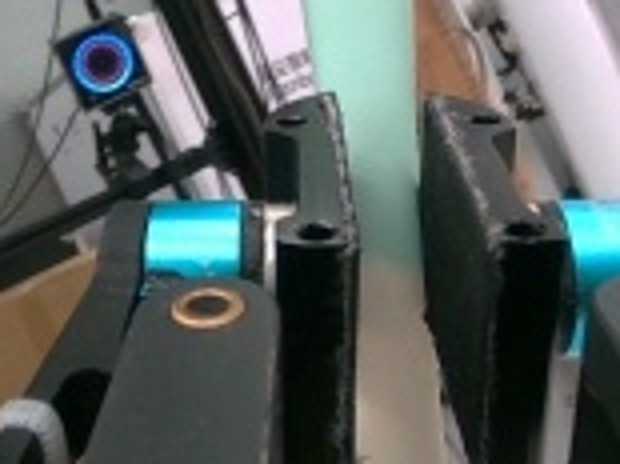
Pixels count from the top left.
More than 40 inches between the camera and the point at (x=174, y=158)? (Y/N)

Y

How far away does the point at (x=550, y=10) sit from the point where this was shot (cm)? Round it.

about 20 centimeters

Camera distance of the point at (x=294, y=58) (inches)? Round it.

about 96 inches

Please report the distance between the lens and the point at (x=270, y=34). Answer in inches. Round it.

about 95 inches

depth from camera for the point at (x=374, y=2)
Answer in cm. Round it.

about 11 centimeters

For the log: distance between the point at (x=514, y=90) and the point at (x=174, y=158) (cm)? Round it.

about 181 centimeters

